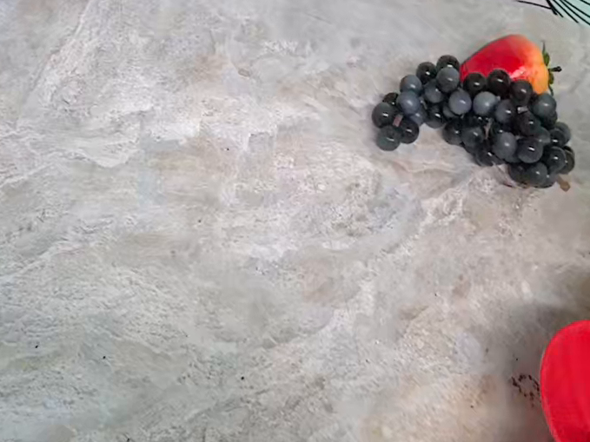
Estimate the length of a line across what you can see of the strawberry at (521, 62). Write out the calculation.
Physical size ≈ 6.7 cm
Endpoints: (479, 51), (555, 72)
Size in the image = sqrt((555 - 479)^2 + (72 - 51)^2) = 79 px
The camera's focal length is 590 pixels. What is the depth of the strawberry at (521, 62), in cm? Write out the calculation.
Depth = focal length * physical size / size in the image = 590 * 6.7 / 79 = 50.0 cm
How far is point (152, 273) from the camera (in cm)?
33.3
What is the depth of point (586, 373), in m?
0.343
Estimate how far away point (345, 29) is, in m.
0.527
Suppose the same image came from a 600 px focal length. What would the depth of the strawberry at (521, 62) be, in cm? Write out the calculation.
Depth = focal length * physical size / size in the image = 600 * 6.7 / 79 = 50.9 cm
